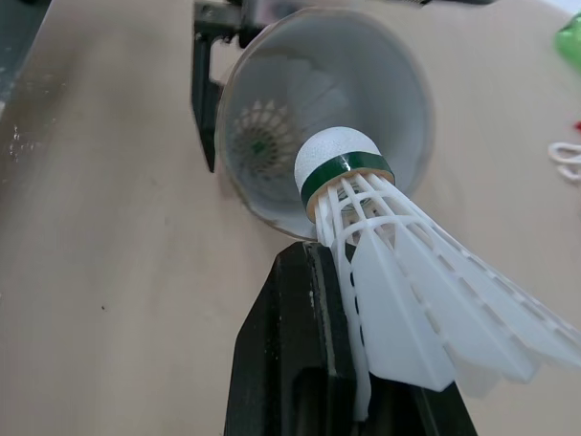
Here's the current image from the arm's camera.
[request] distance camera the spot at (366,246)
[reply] It's about 2.9 in away.
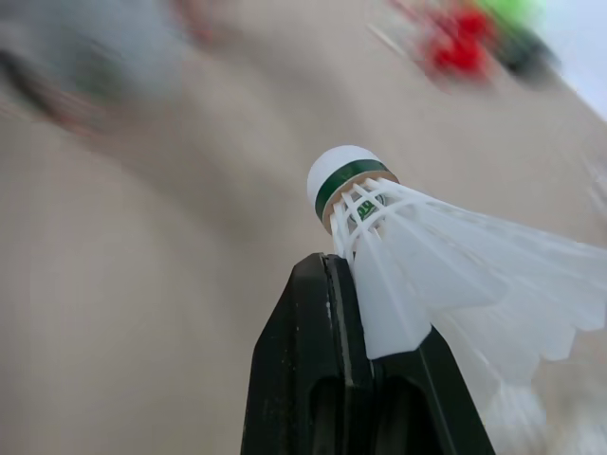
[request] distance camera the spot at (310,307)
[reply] It's about 2.6 in away.
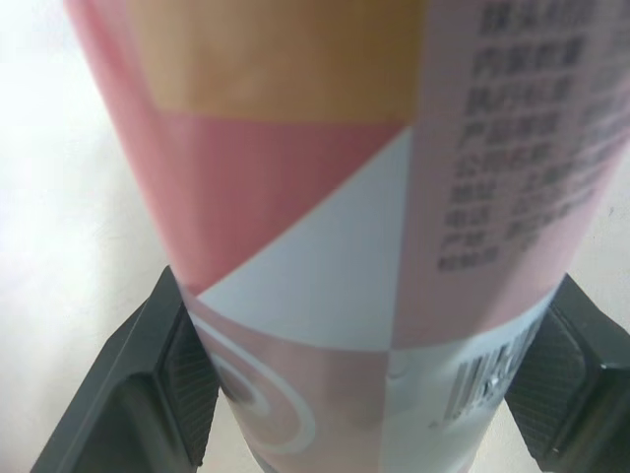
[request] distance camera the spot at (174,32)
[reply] It's about 1.6 in away.
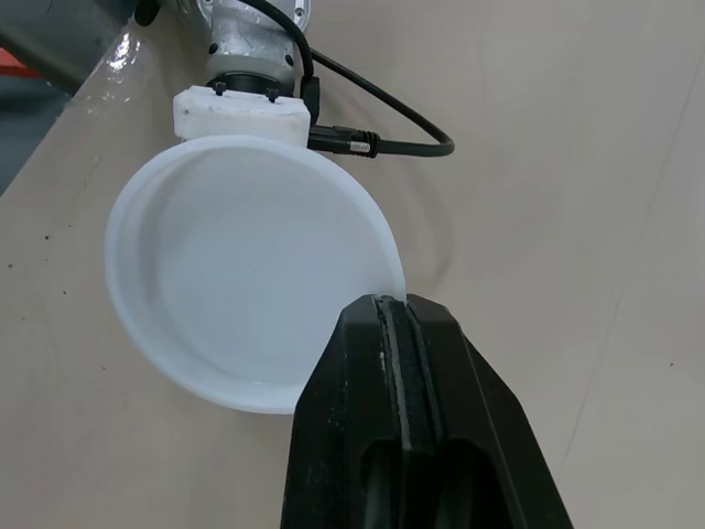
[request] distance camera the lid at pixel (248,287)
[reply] It's about 4.3 in away.
